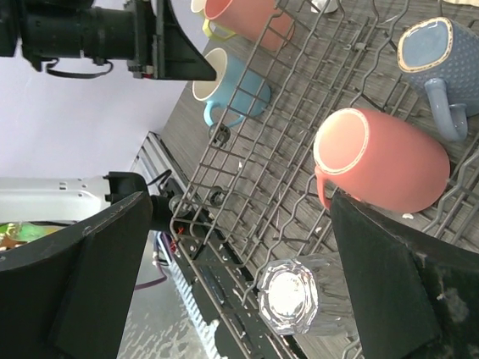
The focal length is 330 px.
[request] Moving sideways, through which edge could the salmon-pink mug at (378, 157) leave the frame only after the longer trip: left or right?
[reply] left
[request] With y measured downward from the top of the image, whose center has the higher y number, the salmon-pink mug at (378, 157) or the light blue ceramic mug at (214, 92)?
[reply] the salmon-pink mug
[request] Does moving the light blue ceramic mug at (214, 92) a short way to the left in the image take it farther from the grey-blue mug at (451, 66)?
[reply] yes
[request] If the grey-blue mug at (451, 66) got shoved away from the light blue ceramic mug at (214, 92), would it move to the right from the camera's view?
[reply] yes
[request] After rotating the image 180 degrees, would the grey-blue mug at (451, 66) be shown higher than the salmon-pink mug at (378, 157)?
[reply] no
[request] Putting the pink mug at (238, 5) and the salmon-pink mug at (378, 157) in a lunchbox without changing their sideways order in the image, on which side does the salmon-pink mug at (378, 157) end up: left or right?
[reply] right
